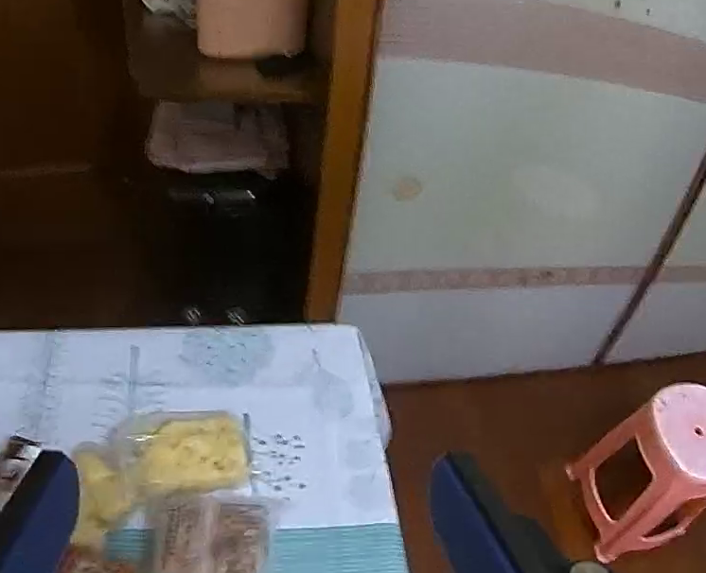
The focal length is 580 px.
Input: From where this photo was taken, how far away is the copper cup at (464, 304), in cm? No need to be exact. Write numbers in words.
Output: not visible
Input: yellow snack bags visible?
Output: yes
